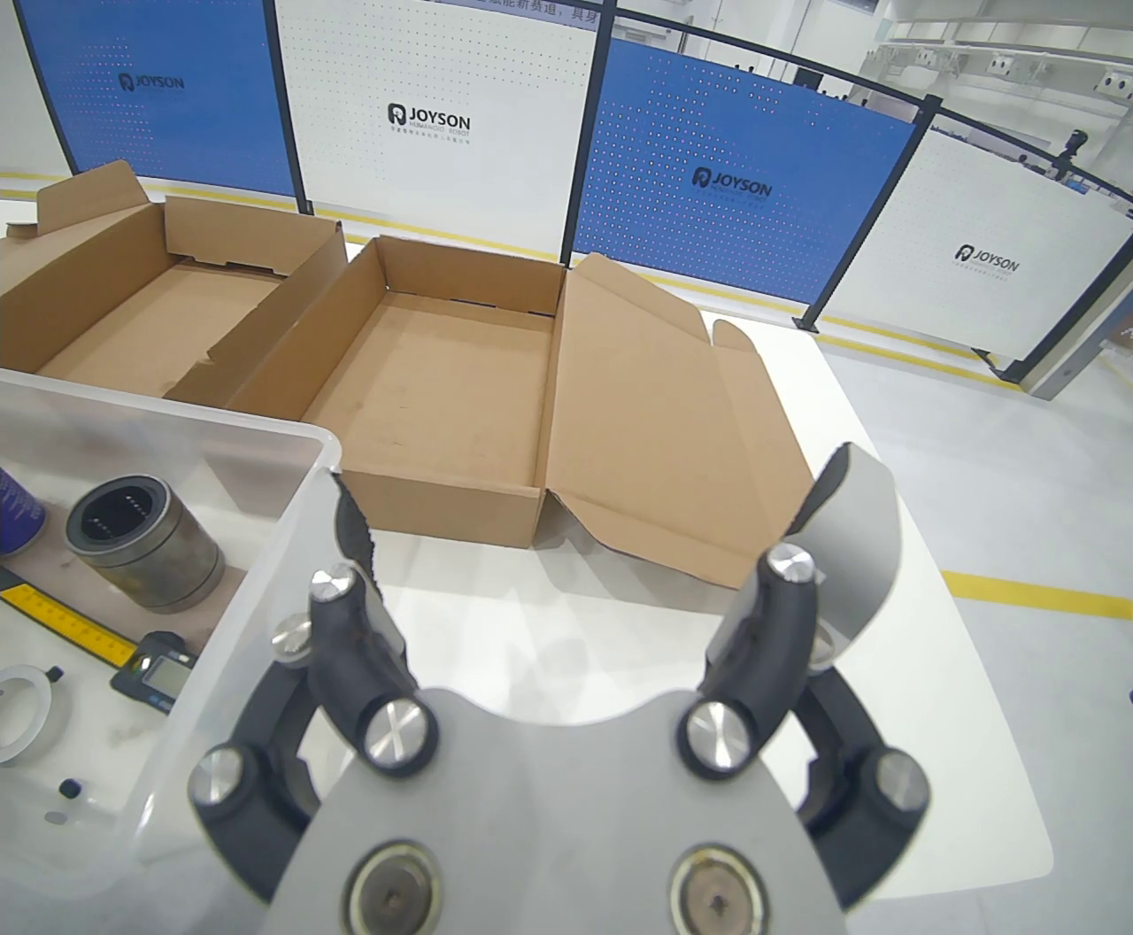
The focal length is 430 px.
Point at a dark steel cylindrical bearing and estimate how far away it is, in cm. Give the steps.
Location: (131, 527)
Edge pixels: (109, 581), (184, 506)
Size in pixels = √((184 − 109)² + (581 − 506)²) = 106 px
Actual size ≈ 5.5 cm
Distance = focal length × actual size / size in pixels = 430 × 5.5 / 106 = 22.3 cm
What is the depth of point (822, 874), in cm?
4.6
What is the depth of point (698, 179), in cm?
201.9
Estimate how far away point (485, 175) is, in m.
2.119
